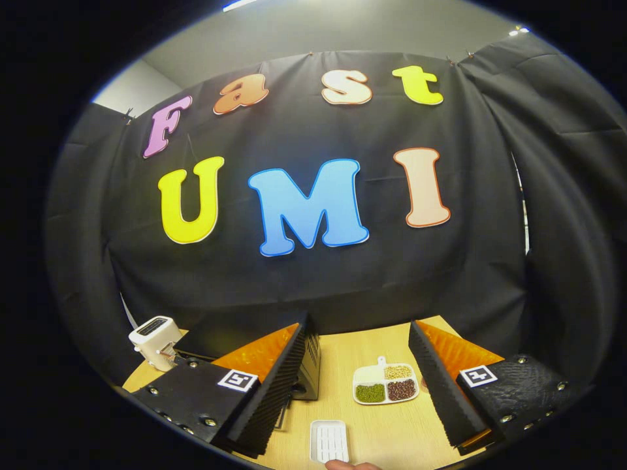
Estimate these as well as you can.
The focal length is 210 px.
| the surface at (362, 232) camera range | 62.4 cm |
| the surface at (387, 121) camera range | 58.5 cm |
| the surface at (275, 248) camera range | 65.6 cm |
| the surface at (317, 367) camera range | 45.3 cm |
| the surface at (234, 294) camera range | 68.3 cm |
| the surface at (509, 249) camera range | 51.2 cm |
